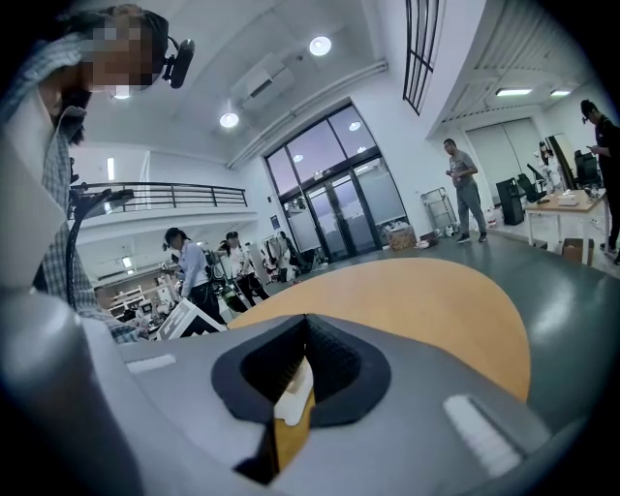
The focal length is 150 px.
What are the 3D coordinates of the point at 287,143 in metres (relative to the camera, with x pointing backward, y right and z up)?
(-3.827, -0.695, 2.989)

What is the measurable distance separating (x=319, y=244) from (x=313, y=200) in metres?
1.23

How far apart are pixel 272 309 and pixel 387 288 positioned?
470 millimetres

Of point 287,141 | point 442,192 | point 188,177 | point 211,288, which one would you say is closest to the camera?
point 211,288

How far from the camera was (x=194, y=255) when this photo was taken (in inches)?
41.68

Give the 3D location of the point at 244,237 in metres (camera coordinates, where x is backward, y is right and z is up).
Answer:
(-4.734, -2.248, 0.223)

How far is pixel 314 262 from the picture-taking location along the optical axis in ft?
12.39

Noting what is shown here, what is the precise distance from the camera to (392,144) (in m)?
2.58

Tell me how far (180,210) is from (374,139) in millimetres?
4591

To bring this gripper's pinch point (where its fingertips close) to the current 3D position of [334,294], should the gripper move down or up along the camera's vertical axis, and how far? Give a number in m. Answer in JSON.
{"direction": "down", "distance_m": 0.133}

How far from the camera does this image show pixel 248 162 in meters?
4.18

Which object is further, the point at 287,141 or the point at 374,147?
the point at 287,141

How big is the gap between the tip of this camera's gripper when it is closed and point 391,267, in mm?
549

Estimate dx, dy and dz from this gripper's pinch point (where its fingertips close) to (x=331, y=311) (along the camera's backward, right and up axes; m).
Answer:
(-0.303, 0.070, -0.147)

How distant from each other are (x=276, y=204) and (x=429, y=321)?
4.22m

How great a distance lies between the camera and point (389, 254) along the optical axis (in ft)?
9.10

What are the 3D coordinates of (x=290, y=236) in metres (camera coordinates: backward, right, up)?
(-4.107, -0.581, 0.213)

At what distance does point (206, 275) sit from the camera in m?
1.07

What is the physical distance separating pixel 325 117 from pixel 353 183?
2.04 m

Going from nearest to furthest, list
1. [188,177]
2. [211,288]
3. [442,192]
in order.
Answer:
[211,288]
[442,192]
[188,177]

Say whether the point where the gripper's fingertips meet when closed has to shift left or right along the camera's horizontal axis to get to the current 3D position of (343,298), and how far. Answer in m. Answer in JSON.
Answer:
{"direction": "right", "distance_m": 0.116}

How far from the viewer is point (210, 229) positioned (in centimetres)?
343.1

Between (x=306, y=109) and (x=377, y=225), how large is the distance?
138.31 inches

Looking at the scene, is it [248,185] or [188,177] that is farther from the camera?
[248,185]

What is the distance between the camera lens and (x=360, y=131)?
301.4cm

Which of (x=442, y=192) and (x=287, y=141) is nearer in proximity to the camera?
(x=442, y=192)

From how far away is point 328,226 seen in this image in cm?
383.7
